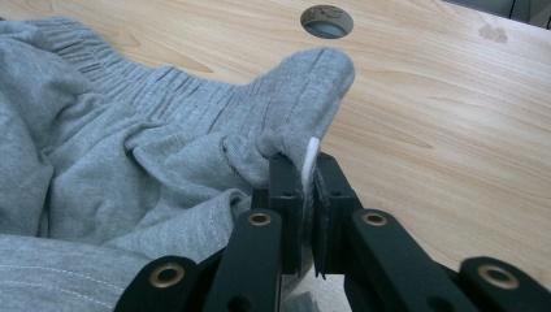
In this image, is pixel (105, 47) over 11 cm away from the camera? Yes
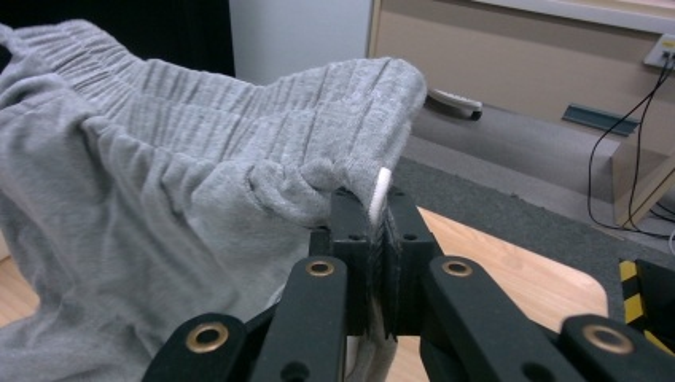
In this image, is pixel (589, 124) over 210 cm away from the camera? No
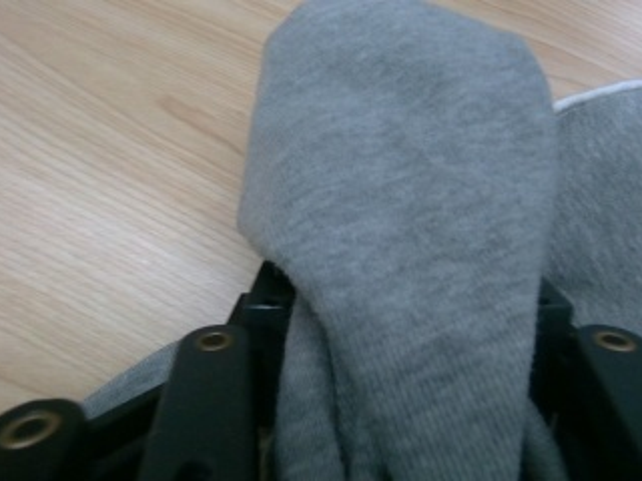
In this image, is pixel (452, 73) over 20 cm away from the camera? No
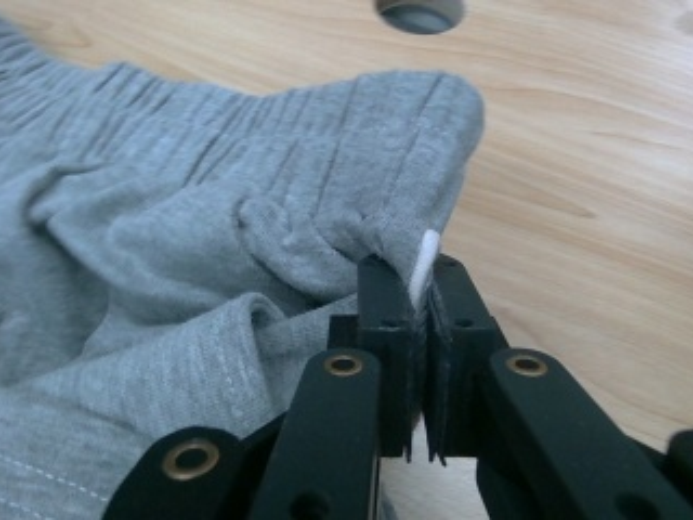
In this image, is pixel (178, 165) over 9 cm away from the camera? Yes
